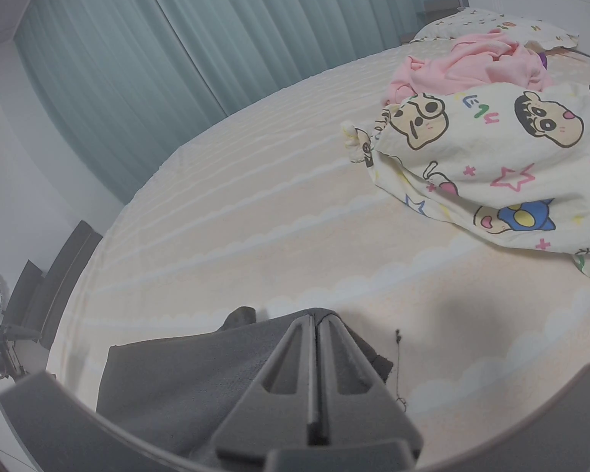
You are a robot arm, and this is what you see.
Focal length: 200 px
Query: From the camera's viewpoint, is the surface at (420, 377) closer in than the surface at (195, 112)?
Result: yes
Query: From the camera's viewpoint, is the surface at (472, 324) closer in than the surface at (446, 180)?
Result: yes
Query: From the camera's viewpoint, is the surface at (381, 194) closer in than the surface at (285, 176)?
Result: yes
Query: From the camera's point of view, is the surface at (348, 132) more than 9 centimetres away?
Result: yes
